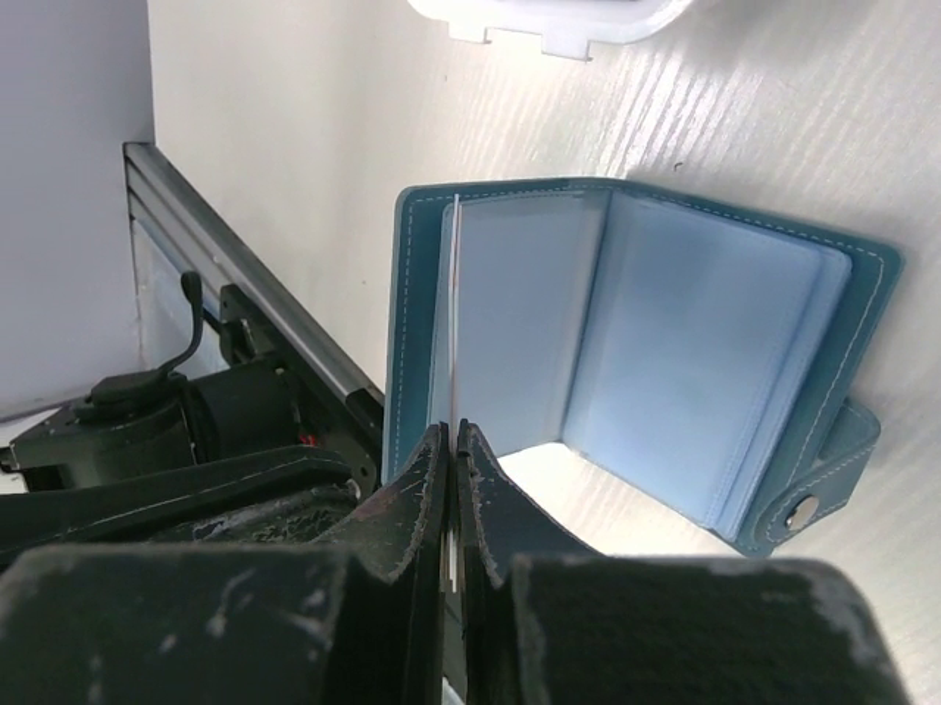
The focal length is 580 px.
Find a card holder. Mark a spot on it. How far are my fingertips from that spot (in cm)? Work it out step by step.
Where the fingertips would meet: pixel (455, 435), depth ~ 14.9 cm
Card holder: pixel (694, 373), depth ~ 17.7 cm
Ahead = object depth - fingertip depth = 17.7 - 14.9 = 2.8 cm
Right of the fingertips ~ 7.3 cm
Down from the fingertips ~ -1.5 cm
Distance = sqrt(ahead**2 + right**2 + down**2) = sqrt(2.8**2 + 7.3**2 + (-1.5)**2) = 8.0 cm
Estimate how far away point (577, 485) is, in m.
0.237
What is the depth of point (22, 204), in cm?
49.8
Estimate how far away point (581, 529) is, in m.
0.242
